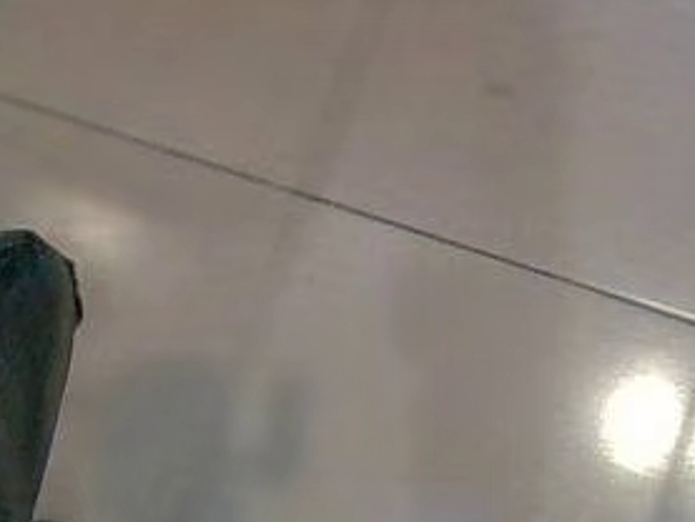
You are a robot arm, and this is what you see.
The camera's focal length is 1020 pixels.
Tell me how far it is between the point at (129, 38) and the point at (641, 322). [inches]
16.1 in
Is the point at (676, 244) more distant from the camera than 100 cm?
No
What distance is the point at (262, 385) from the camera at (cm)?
67.2 cm
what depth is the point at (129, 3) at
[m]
0.745 m
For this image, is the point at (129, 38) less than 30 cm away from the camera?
No
